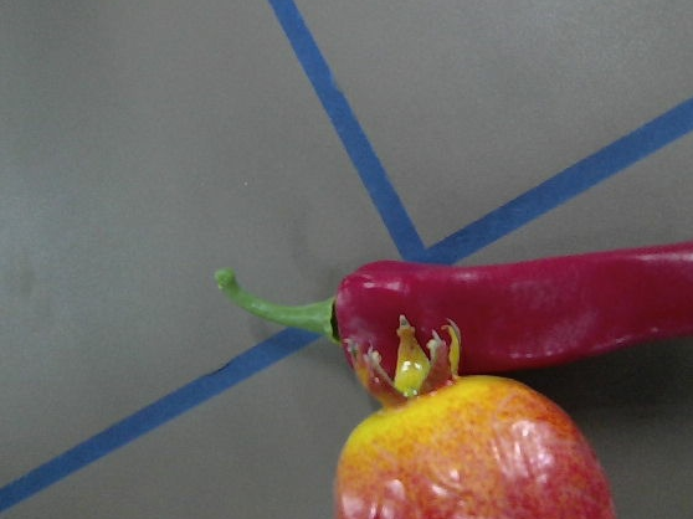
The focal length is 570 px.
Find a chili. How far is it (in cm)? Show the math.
Location: (539, 313)
Edges: (505, 265), (512, 369)
Apparent span = √((512 − 505)² + (369 − 265)²) = 104 px
Real span ≈ 3.1 cm
Distance = focal length × real span ÷ apparent span = 570 × 3.1 ÷ 104 = 17.0 cm
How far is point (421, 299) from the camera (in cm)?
17.9
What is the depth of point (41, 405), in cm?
26.7
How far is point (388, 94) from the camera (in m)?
0.229
